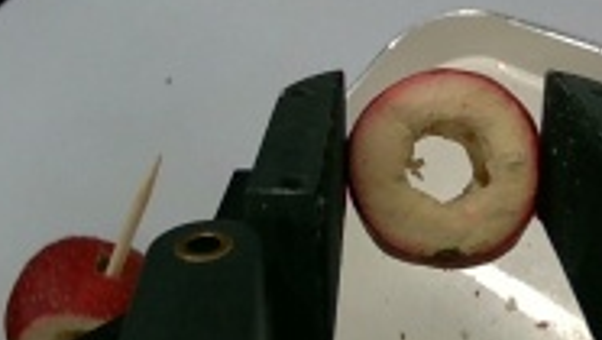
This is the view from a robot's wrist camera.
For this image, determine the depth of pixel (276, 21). roughly 328 mm
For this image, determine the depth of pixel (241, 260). roughly 69 mm
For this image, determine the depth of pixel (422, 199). roughly 83 mm
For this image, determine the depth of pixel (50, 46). roughly 424 mm
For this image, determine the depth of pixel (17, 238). roughly 335 mm
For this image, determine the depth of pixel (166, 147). roughly 318 mm
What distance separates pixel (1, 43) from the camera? roughly 461 mm
